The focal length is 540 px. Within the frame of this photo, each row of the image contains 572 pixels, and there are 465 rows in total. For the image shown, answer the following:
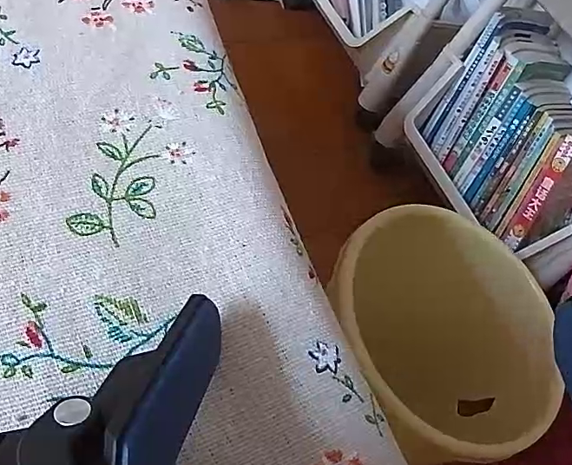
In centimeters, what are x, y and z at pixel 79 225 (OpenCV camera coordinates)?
(-5.3, 0.0, 13.1)

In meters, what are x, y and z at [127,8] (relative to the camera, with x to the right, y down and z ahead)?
(-0.061, -0.079, 0.177)

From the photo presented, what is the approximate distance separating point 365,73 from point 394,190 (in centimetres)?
19.5

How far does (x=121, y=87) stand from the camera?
159 millimetres

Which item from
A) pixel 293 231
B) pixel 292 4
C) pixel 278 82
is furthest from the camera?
pixel 292 4

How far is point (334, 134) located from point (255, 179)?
699 millimetres

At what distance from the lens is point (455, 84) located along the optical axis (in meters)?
0.683

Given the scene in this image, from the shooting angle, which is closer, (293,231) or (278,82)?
(293,231)

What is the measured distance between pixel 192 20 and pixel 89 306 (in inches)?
4.55

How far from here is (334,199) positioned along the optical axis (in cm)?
76.8

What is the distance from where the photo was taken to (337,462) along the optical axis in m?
0.119

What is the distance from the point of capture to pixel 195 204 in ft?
0.483

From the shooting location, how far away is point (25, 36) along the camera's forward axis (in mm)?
155

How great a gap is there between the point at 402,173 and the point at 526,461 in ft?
1.552

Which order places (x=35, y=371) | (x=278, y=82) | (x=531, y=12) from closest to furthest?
(x=35, y=371)
(x=531, y=12)
(x=278, y=82)

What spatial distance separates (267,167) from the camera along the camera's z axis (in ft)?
0.542

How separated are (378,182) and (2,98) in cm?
71.4

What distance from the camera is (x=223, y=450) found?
4.47 inches

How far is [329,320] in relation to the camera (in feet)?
0.469

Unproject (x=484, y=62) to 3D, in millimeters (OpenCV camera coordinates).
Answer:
(258, -222, 643)

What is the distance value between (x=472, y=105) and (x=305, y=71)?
0.326 meters

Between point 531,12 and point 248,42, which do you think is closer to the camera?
point 531,12

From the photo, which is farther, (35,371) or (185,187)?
(185,187)
